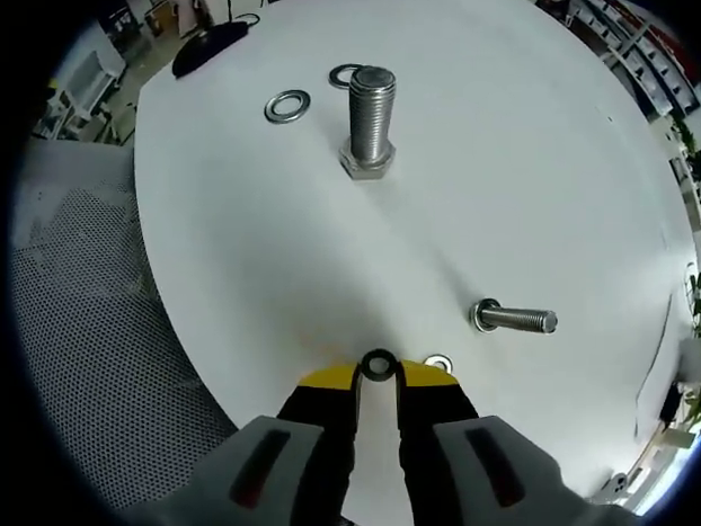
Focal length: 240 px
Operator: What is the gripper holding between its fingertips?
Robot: A small dark ring
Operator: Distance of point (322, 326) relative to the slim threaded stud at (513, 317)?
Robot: 9.7 cm.
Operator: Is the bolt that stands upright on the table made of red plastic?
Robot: No, the upright bolt is silver-coloured and looks like metal.
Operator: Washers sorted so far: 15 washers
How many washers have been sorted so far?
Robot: 15 washers have been sorted so far.
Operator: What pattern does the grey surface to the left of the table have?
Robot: It has a mesh-like pattern of small dark dots.
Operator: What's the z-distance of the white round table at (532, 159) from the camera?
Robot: 13.6 cm.
